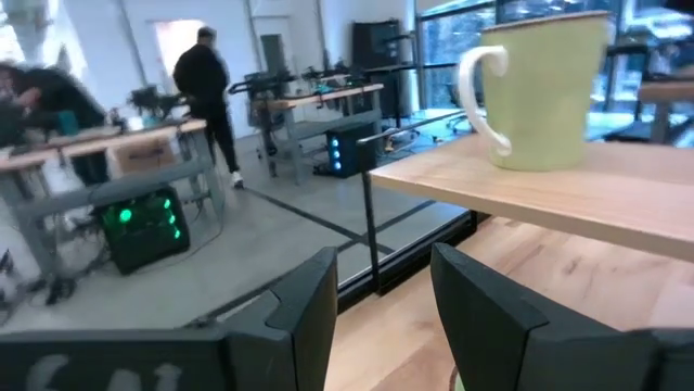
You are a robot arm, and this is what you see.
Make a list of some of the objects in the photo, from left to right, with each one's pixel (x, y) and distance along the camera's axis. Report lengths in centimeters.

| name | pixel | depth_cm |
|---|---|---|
| black computer tower | [140, 231] | 232.6 |
| cardboard box | [155, 154] | 267.0 |
| office chair | [260, 86] | 349.8 |
| black computer tower | [344, 162] | 360.6 |
| wooden shelf | [397, 340] | 32.8 |
| green mug | [539, 75] | 26.8 |
| wooden shelf | [638, 197] | 22.9 |

